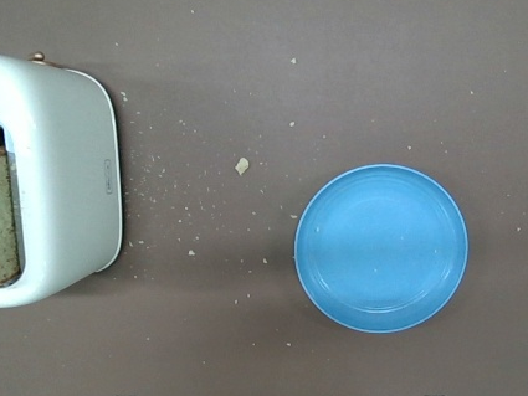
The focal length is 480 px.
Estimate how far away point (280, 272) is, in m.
0.583
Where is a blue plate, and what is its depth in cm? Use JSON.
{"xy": [382, 231], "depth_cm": 56.8}
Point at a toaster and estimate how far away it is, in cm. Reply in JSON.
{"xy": [37, 108], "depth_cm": 40.6}
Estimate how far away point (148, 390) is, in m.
0.612
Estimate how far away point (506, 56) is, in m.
0.537
